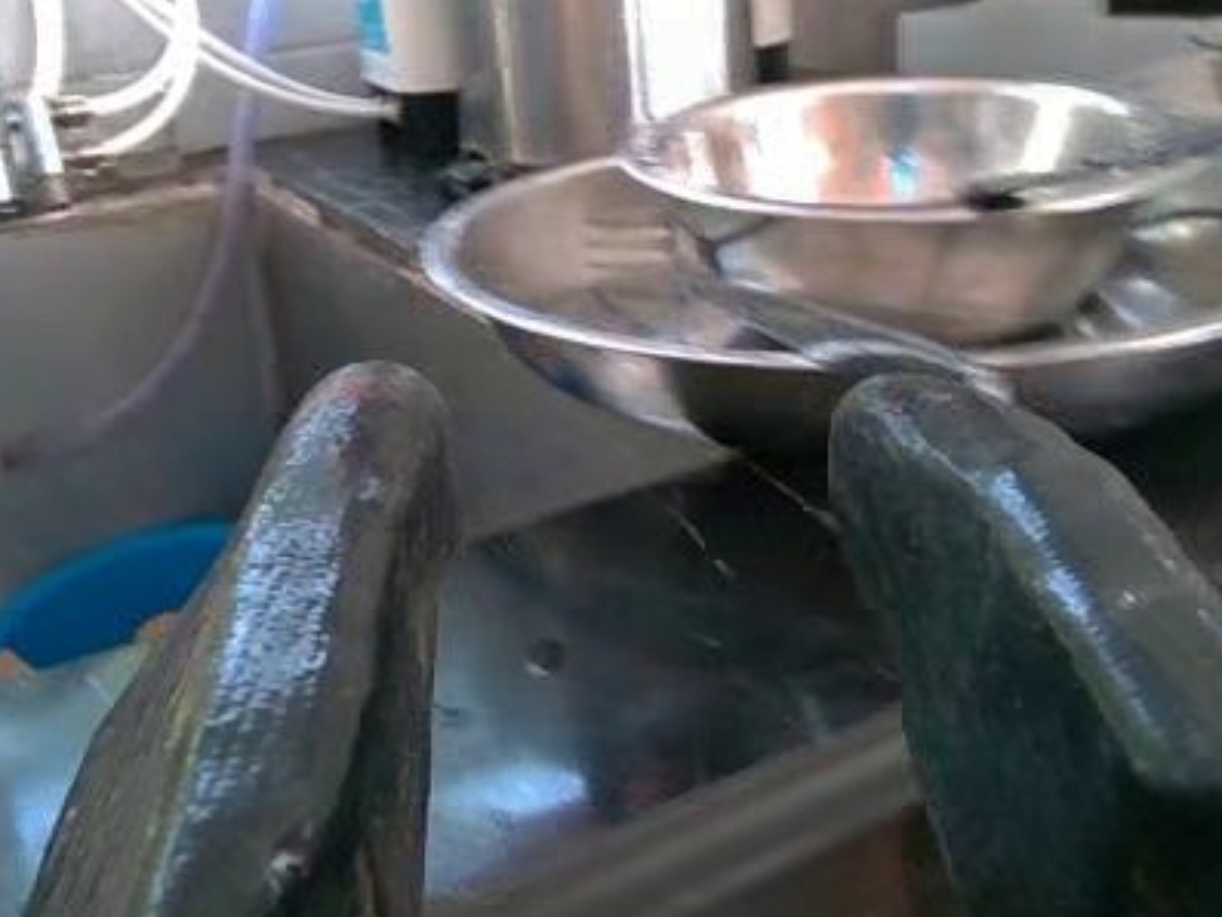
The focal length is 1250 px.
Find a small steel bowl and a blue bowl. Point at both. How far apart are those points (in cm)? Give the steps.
Small steel bowl: at (860, 226), depth: about 24.3 cm
Blue bowl: at (87, 607), depth: about 58.6 cm
Gap in the image plane: about 30.5 cm
Depth gap = 58.6 - 24.3 = 34.3 cm
Distance = sqrt(gap in the image plane^2 + depth gap^2) = sqrt(30.5^2 + 34.3^2) = 45.9 cm
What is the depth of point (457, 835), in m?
0.15
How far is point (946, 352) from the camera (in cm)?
20.5
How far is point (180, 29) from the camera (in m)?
0.46
